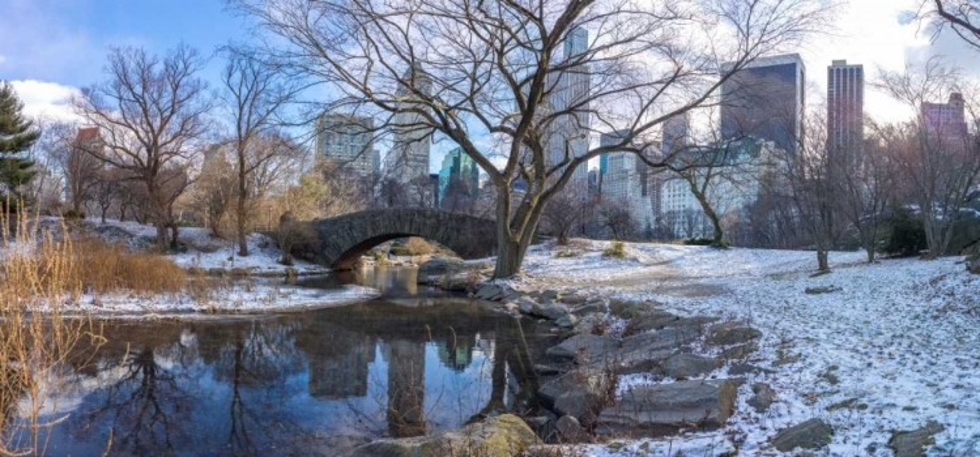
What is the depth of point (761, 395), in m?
5.19
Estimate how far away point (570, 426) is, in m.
5.28
